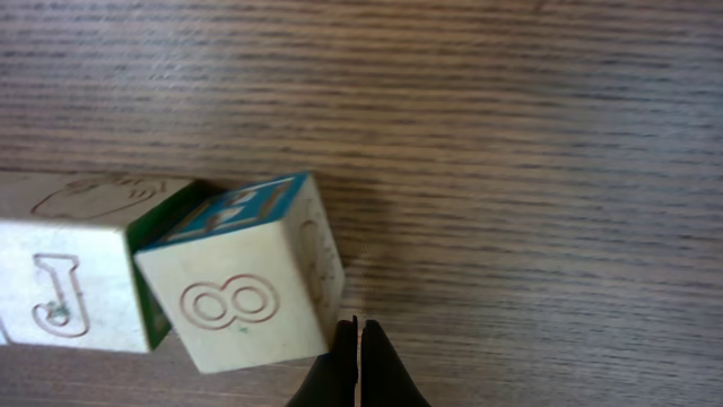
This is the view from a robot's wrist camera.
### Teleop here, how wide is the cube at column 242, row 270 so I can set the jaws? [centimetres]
~3.9 cm

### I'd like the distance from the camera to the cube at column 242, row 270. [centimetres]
~6.7 cm

